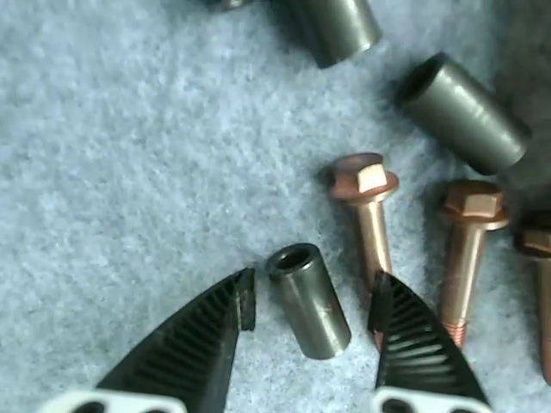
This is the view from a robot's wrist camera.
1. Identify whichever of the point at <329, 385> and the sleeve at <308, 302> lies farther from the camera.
It would be the point at <329, 385>.
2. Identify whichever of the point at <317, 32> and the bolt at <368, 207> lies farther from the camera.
It would be the bolt at <368, 207>.
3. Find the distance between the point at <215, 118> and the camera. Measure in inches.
About 4 in from the camera.
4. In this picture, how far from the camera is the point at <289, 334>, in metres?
I'd say 0.13 m.
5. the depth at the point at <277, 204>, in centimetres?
Around 11 cm.
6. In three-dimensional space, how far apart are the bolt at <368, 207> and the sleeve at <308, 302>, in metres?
Roughly 0.03 m.
